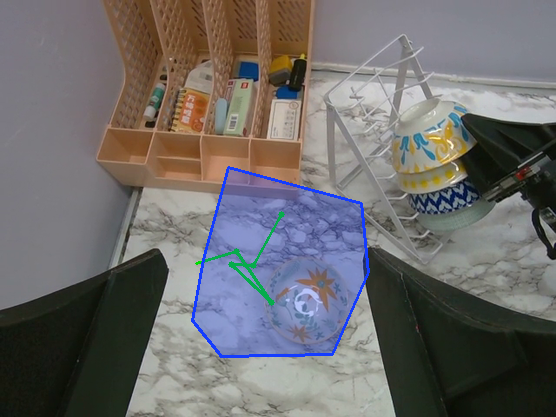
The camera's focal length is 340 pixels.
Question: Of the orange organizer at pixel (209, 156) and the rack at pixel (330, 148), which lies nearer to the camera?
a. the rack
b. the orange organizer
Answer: a

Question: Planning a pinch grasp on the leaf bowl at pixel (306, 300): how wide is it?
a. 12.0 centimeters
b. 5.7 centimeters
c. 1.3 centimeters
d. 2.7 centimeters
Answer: a

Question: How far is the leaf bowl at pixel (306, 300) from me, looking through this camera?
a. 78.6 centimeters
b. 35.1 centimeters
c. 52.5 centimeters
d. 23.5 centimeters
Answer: c

